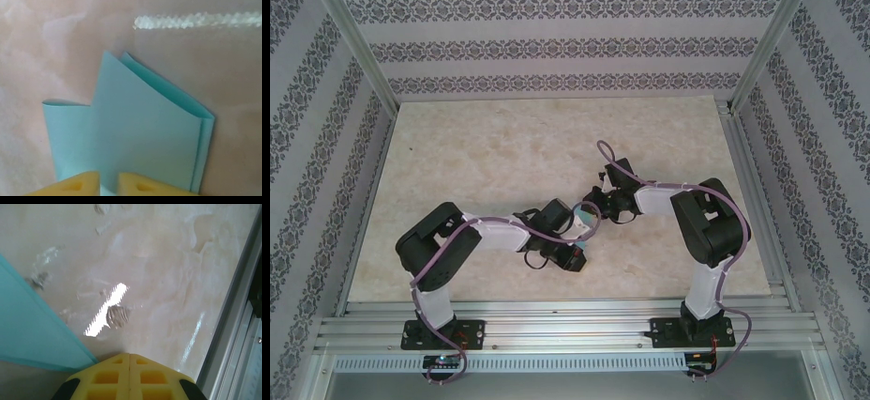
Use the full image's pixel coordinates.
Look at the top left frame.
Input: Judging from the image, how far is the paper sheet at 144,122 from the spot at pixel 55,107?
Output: 0.04 m
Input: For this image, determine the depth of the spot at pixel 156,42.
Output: 0.07 m
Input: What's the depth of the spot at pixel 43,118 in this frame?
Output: 0.11 m
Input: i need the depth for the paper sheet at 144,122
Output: 0.09 m
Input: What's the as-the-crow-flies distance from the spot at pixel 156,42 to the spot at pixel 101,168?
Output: 0.05 m
